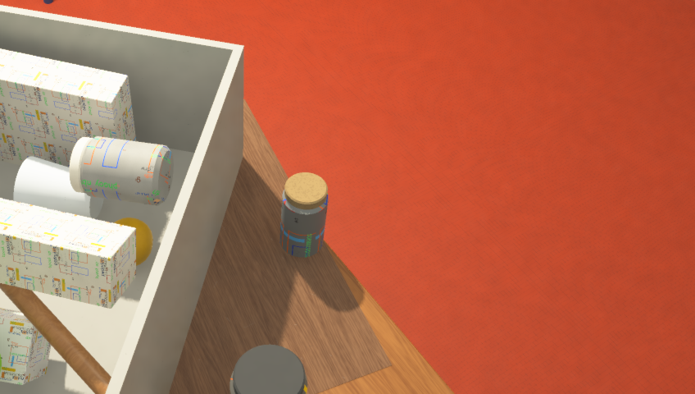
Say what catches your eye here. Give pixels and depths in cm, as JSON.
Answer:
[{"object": "jar", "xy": [303, 214], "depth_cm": 110.3}]

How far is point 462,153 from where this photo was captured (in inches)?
89.49

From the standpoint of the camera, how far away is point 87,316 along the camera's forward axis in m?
1.078

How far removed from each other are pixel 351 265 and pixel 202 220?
3.147ft

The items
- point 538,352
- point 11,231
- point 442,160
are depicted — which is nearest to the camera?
point 11,231

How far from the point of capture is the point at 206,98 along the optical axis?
120.4 centimetres

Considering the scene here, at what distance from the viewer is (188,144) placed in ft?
4.207

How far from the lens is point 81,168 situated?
106.6cm

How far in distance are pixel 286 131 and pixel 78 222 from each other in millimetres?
1358

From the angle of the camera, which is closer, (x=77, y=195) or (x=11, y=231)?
(x=11, y=231)

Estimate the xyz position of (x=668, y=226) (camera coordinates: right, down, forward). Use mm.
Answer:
(849, 77, 2168)

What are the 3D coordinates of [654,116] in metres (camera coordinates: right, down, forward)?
(0.923, -0.243, 2.462)

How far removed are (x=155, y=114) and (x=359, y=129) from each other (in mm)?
1103

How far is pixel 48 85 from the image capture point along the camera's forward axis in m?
1.112

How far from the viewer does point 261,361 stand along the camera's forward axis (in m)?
0.898

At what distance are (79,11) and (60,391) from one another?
177.5cm

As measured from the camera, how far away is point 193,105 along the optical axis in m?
1.219

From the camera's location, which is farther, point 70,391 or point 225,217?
point 225,217
